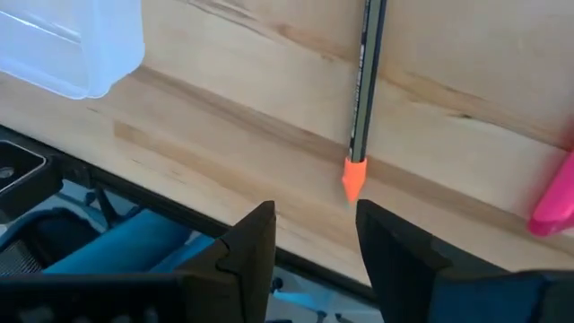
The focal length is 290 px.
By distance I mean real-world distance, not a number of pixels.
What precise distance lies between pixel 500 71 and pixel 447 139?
3.3 centimetres

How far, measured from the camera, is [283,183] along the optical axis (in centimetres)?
17.0

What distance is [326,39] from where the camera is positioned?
0.12m

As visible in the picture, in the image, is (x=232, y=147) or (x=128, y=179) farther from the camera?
(x=128, y=179)

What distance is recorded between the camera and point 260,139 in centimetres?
15.8

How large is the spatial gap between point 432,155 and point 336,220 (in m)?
0.07

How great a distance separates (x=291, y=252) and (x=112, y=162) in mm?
142

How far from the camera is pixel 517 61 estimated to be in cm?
10.6

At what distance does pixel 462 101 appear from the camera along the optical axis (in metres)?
0.12

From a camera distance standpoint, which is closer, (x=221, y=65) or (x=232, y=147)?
(x=221, y=65)

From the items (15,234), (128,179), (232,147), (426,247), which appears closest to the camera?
(426,247)

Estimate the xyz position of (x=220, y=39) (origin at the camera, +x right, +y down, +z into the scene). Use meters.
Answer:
(-0.034, -0.057, 0.134)

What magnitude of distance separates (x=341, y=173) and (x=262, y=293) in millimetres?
88

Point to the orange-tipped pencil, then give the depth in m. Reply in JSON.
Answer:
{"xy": [364, 99], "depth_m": 0.129}

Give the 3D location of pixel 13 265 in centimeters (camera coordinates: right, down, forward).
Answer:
(-122.3, 44.8, 126.5)

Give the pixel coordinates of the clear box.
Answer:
[73, 40]

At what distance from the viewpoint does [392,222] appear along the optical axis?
3.28 inches

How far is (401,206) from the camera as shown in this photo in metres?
0.15

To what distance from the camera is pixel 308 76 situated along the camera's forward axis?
0.433ft
